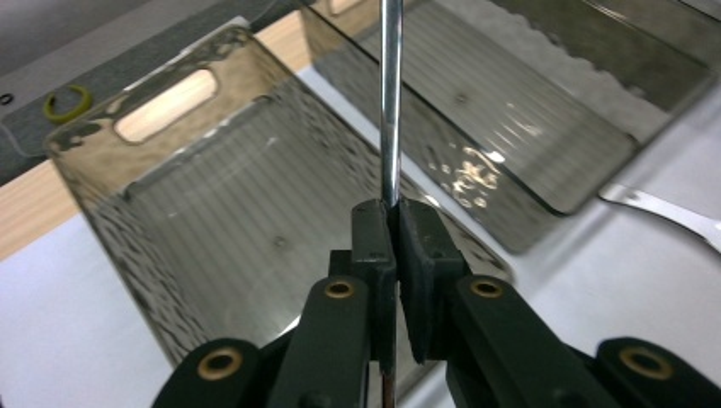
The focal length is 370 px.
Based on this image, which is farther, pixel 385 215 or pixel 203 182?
pixel 203 182

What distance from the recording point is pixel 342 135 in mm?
243

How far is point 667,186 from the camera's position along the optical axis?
280 mm

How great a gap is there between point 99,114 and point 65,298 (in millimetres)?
138

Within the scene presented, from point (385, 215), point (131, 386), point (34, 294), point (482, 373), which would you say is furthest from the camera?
point (34, 294)

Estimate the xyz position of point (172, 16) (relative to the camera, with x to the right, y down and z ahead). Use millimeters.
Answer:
(-699, -701, 1362)

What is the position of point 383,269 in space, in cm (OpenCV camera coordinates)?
(0.5, 1.3, 7.6)

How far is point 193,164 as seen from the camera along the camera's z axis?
0.314m

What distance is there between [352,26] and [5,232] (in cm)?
35.9

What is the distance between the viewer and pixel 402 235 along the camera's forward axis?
0.098 meters

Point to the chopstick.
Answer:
[390,102]

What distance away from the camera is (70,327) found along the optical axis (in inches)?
10.31

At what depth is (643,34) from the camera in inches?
9.69

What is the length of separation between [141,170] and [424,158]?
0.766 feet

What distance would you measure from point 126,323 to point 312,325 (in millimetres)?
262

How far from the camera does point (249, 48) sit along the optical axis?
28.3 cm

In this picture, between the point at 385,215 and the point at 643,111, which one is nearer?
the point at 385,215

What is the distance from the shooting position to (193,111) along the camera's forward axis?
30.4 centimetres
